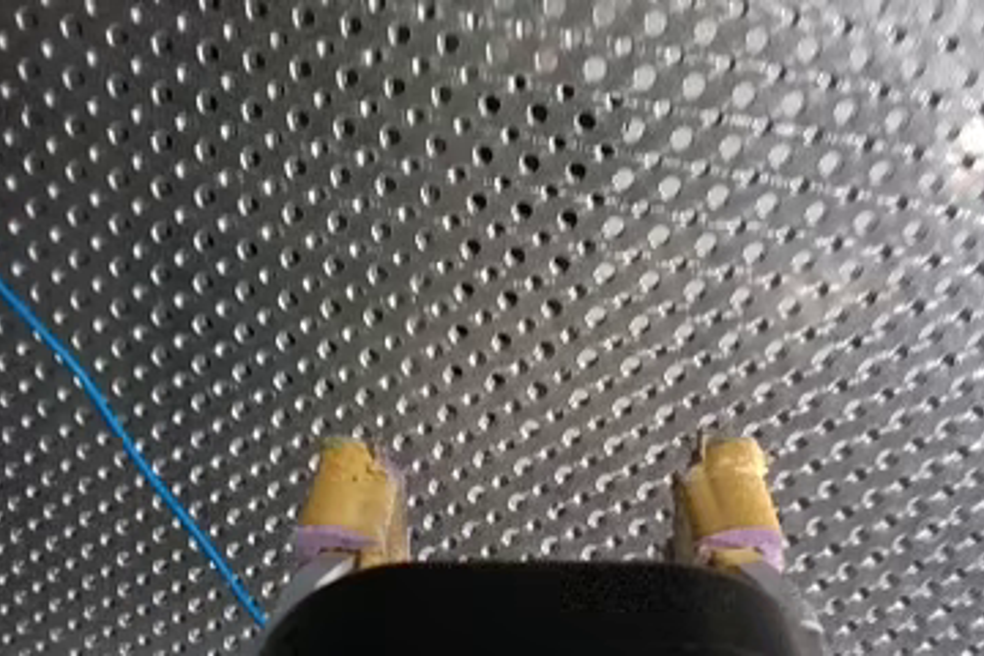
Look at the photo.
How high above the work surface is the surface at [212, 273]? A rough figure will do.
0mm
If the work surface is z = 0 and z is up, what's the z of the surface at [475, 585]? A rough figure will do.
277mm
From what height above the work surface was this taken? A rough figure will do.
349mm
